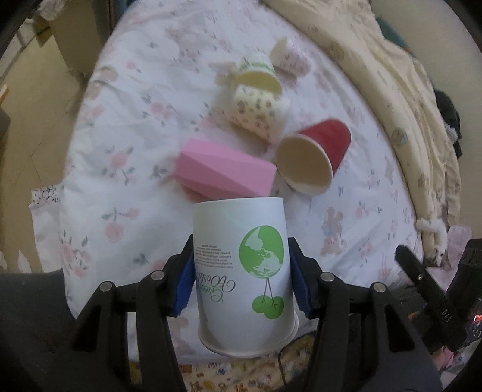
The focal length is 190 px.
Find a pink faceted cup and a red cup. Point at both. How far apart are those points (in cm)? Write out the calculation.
Pink faceted cup: at (223, 173), depth ≈ 17.6 cm
Red cup: at (313, 160), depth ≈ 20.7 cm
Gap in the image plane ≈ 10.5 cm
Depth gap = 20.7 − 17.6 = 3.1 cm
Straight-line distance = √(gap in the image plane² + depth gap²) = √(10.5² + 3.1²) = 10.9 cm
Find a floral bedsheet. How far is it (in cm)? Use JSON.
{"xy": [126, 127], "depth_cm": 19.0}
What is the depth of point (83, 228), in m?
0.144
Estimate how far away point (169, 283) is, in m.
0.076
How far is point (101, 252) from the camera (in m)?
0.148
